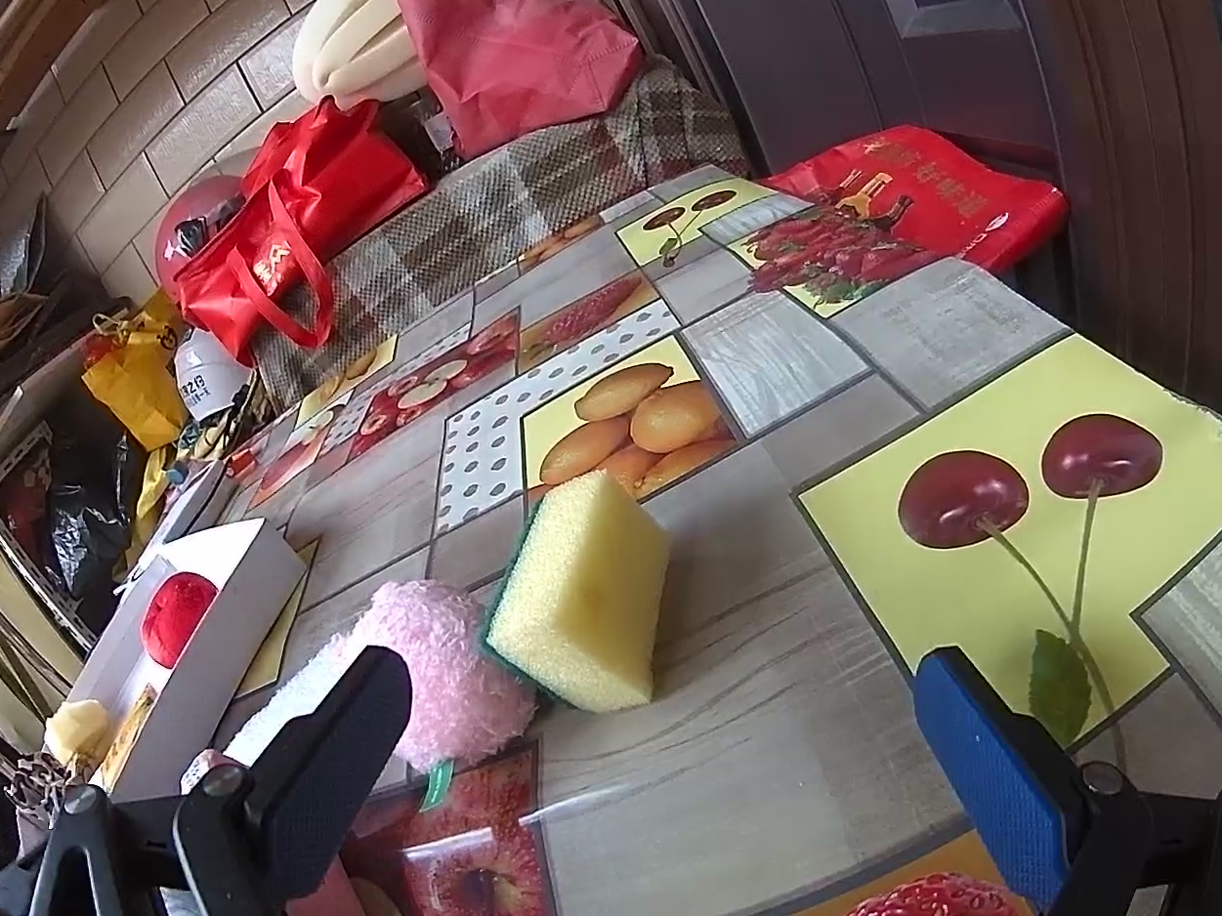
(1) width of the yellow-green sponge?
Options: 1.7 inches | 0.8 inches
Solution: 1.7 inches
(2) Quick check: how far is the pink pompom at (x=471, y=707) from the yellow-green sponge at (x=573, y=618)?
Options: 0.9 inches | 1.7 inches
Solution: 1.7 inches
(3) What's the distance from my viewpoint to the red plush ball at (x=178, y=605)?
Options: 10.6 inches | 4.0 inches | 6.5 inches
Solution: 10.6 inches
